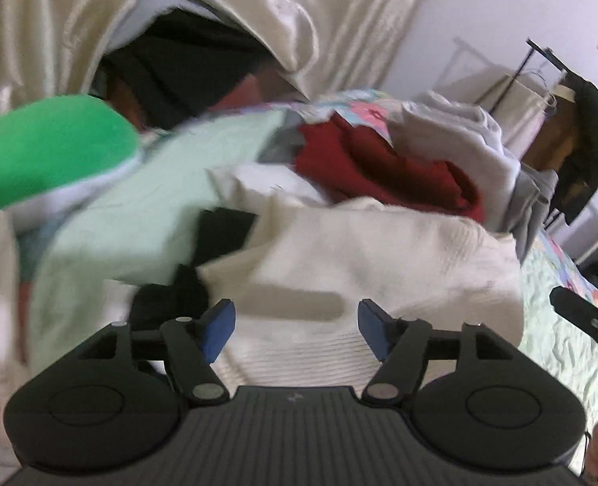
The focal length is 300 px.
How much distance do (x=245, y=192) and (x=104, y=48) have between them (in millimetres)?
387

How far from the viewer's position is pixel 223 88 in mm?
522

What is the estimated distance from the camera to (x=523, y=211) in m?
0.30

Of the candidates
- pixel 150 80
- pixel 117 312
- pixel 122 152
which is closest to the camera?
pixel 117 312

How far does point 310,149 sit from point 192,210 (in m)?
0.16

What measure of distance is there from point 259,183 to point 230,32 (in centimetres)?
35.9

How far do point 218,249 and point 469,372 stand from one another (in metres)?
0.23

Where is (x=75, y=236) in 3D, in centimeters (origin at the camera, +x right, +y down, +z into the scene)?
(-20.8, -0.6, 22.1)

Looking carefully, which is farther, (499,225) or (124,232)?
(499,225)

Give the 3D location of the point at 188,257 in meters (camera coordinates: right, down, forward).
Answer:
(-0.099, 0.013, 0.256)

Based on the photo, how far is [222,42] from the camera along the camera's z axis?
0.45 metres

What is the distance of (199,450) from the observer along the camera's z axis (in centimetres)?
4.3

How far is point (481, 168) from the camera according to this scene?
0.32 meters

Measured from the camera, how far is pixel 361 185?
30.9 centimetres

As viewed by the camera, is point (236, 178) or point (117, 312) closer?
point (117, 312)

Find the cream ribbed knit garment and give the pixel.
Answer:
[371, 261]

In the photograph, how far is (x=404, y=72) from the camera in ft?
4.21

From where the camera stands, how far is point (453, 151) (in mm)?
331
